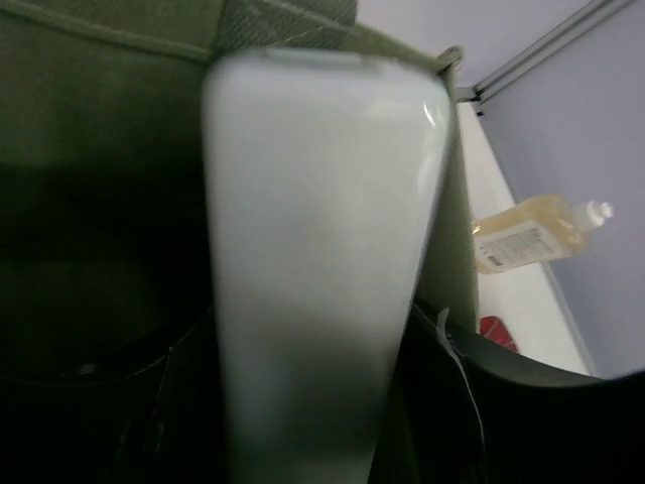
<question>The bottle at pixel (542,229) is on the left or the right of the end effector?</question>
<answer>Right, no doubt.</answer>
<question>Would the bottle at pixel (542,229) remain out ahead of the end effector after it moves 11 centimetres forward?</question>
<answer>Yes</answer>
